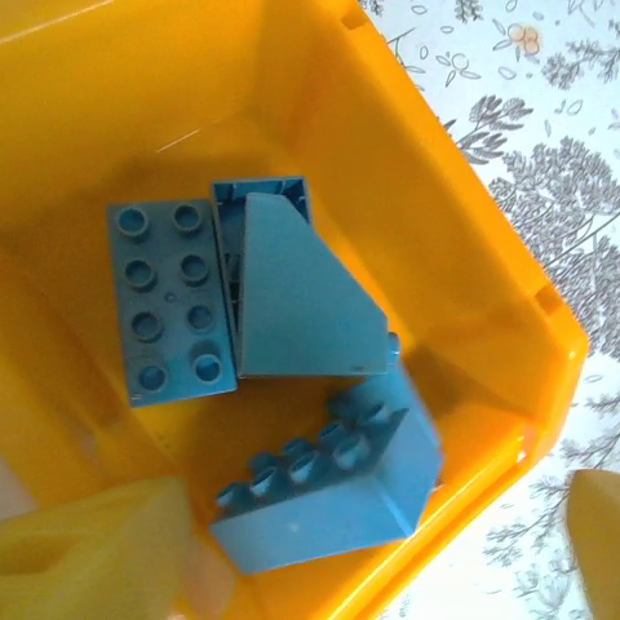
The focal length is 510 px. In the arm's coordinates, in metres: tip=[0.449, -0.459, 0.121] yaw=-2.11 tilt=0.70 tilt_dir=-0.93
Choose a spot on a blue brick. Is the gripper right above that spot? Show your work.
Blue brick: pixel (344, 494)
Spot straight below the gripper: (334, 472)
Offset right in the picture: about 0.003 m
Offset up in the picture: about -0.005 m
Picture right, in the arm's axes = (cos(yaw), sin(yaw)) = (cos(-2.11), sin(-2.11)) = (-0.513, -0.858)
Picture up, in the arm's axes = (-sin(yaw), cos(yaw)) = (0.858, -0.513)
Move = offset right * picture right + offset up * picture up = 0.003 * (-0.513, -0.858) + (-0.005) * (0.858, -0.513) = (-0.006, 0.000) m
Goal = tip + move = (0.449, -0.459) + (-0.006, 0.000) = (0.443, -0.459) m
Distance to move = sqrt((-0.006)^2 + 0.000^2) = 0.006 m
Lined up (within 0.02 m)? 0.006 < 0.02, so yes
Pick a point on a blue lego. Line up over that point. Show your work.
Blue lego: pixel (175, 330)
Spot straight below the gripper: (334, 472)
Offset right in the picture: about -0.042 m
Offset up in the picture: about 0.040 m
Picture right, in the arm's axes = (cos(yaw), sin(yaw)) = (cos(-2.11), sin(-2.11)) = (-0.513, -0.858)
Picture up, in the arm's axes = (-sin(yaw), cos(yaw)) = (0.858, -0.513)
Move = offset right * picture right + offset up * picture up = -0.042 * (-0.513, -0.858) + 0.040 * (0.858, -0.513) = (0.056, 0.016) m
Goal = tip + move = (0.449, -0.459) + (0.056, 0.016) = (0.505, -0.443) m
Distance to move = sqrt(0.056^2 + 0.016^2) = 0.058 m
Lined up already (within 0.02 m)? 0.058 >= 0.02, so no
